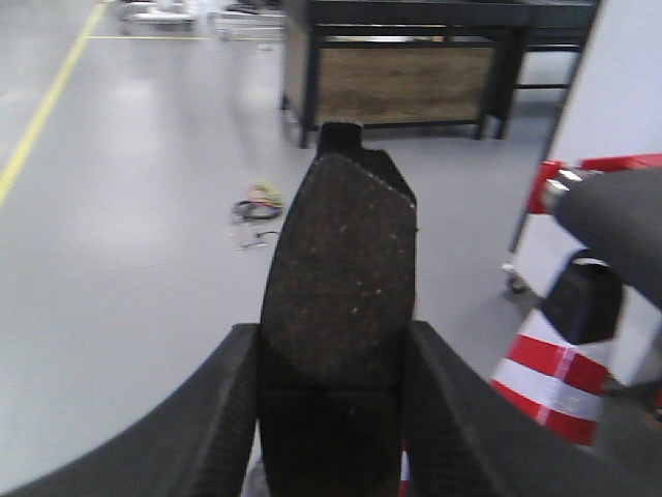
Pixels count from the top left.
If you measured straight from pixel [512, 247] to pixel [441, 16] with a ruler, what would you get? I need it in centimetres. Just the number. 137
How far from the camera would you say pixel [258, 182] is? I need it in centimetres. Just the number. 235
what depth is pixel [512, 247] at
I need it in centimetres. Just the number. 176
What's the camera depth reading for pixel [318, 275]? I need it in centimetres. Just the number. 13
please estimate depth for pixel [81, 247]
I need it in centimetres. Just the number. 183
Say the depth of pixel [441, 16]. I need it in centimetres. Just the number. 254
So how far is pixel [251, 233] from pixel [74, 418]? I need it in centimetres. Just the number. 92
Distance from pixel [81, 247] to pixel [318, 275]? I need it in centimetres. Just the number. 192
